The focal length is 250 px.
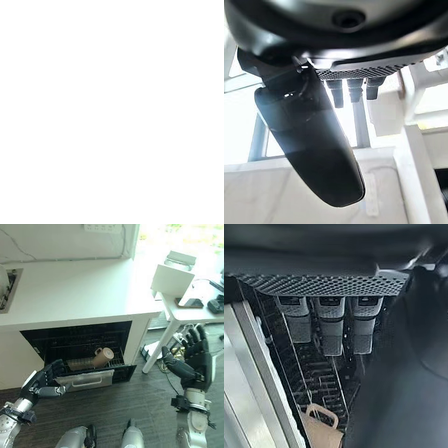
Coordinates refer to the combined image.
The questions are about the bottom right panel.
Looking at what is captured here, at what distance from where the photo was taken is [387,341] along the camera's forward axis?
2.83 inches

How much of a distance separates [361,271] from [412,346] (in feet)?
0.079

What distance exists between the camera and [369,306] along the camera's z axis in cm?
13.5

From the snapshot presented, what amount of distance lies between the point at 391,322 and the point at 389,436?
1.39 inches

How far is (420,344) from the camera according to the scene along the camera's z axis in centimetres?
6.3

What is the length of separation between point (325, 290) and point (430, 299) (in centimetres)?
4.3

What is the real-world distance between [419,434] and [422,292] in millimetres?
41

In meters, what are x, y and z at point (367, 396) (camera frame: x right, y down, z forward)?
(0.010, 0.019, 0.078)

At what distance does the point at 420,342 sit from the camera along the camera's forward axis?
6.3 cm

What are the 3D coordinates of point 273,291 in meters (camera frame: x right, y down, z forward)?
(-0.023, -0.016, 0.096)

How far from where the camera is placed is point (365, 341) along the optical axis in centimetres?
17.6

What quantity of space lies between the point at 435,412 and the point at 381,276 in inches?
1.74

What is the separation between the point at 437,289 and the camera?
6.0cm

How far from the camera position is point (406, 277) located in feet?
0.248

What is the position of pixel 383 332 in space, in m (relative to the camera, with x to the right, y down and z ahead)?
(0.014, -0.001, 0.074)

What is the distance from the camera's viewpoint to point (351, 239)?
57 mm

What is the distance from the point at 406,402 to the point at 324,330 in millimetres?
106

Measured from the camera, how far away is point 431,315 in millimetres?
61
